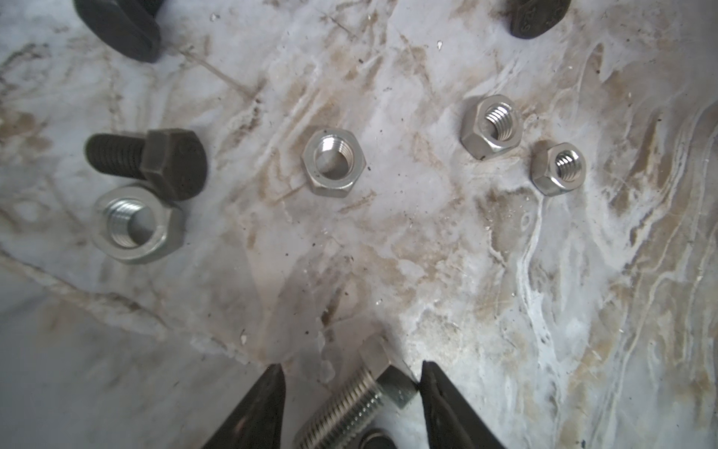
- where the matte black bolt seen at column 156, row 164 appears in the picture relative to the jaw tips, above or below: Above.
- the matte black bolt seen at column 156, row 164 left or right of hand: Left.
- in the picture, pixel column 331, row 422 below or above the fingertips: Below.
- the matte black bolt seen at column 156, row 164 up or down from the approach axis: Up.
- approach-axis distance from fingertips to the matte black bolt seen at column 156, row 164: 2 cm.
